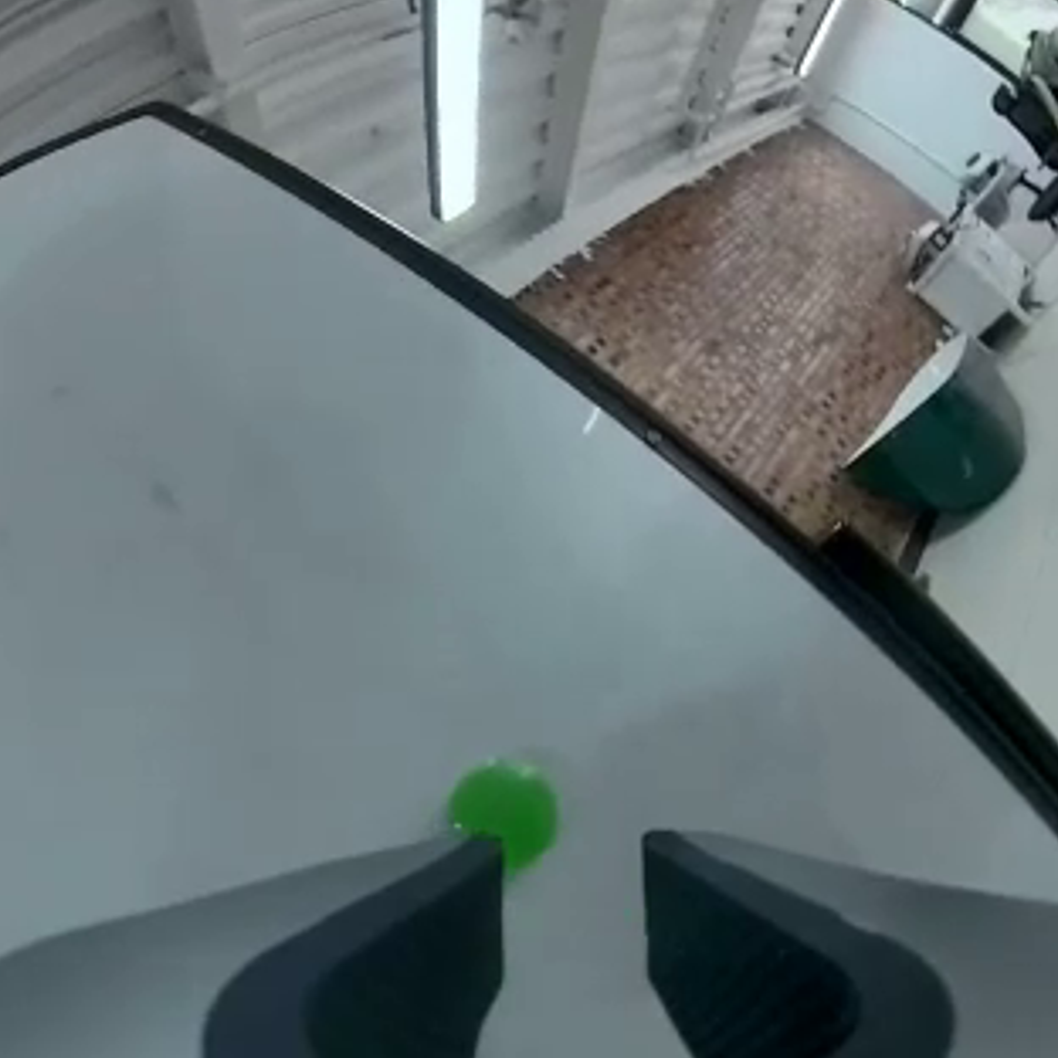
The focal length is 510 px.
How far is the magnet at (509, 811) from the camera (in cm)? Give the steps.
Real span: about 3.6 cm
Edges: (467, 774), (549, 845)
Span in the image = sqrt((549 - 467)^2 + (845 - 774)^2) = 108 px
Depth = focal length * real span / span in the image = 510 * 3.6 / 108 = 17.0 cm
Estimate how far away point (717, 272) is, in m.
2.74
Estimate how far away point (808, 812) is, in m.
0.19
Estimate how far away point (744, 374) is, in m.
2.56
